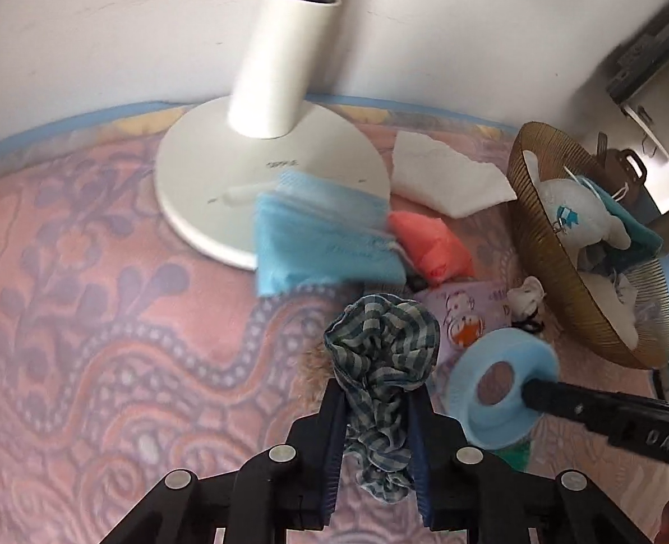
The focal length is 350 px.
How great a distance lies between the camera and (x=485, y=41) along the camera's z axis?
0.906ft

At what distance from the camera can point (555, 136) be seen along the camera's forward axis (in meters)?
0.293

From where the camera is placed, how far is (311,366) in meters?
0.167

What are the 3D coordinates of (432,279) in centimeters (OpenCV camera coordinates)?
(5.5, 0.4, 18.9)

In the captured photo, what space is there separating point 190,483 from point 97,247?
141mm

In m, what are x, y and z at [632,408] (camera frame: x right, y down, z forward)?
(0.116, 0.052, 0.089)

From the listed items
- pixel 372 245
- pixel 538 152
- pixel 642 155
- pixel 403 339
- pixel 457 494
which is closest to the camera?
pixel 457 494

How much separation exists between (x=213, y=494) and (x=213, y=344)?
3.85 inches

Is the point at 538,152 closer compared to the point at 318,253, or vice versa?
the point at 318,253

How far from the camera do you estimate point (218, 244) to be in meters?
0.166

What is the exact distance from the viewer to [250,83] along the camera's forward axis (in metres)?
0.183

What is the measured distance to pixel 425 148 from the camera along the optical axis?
279mm

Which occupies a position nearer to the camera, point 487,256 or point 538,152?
point 487,256

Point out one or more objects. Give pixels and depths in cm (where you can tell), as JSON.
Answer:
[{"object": "checked scrunchie", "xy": [381, 352], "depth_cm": 10.5}, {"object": "patterned pink tabletop", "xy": [69, 352]}]

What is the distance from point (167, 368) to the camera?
0.467ft

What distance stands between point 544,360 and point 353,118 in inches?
9.56

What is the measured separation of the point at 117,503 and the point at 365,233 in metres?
0.181

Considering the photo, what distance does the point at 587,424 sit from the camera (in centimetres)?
11.5
